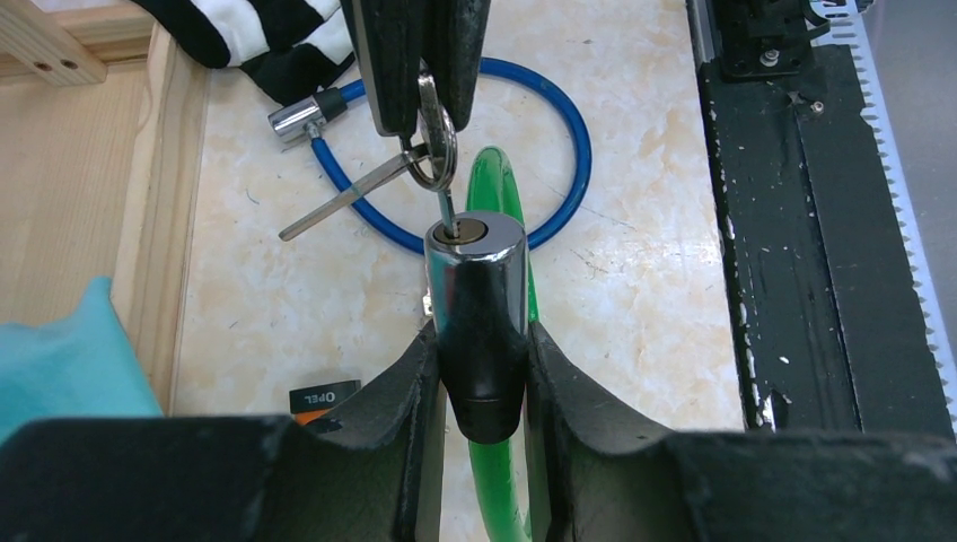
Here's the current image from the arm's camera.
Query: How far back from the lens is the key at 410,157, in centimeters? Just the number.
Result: 9.2
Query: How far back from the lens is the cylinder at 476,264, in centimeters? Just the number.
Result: 9.2
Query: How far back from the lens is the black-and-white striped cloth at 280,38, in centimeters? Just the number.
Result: 41.4
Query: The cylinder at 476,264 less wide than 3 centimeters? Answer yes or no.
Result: yes
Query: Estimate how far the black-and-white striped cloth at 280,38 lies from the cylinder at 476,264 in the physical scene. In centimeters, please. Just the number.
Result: 41.6
